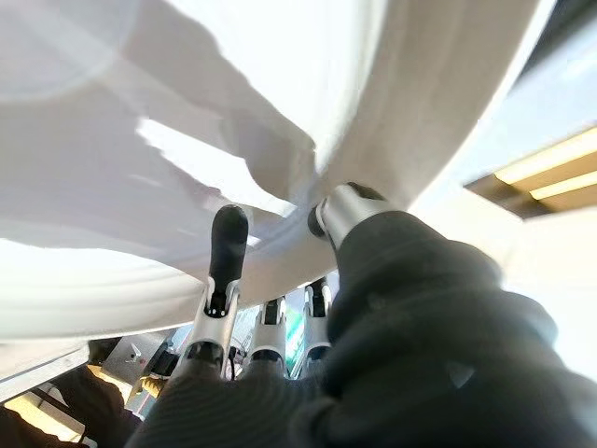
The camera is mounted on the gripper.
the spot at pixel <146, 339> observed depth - 63in.
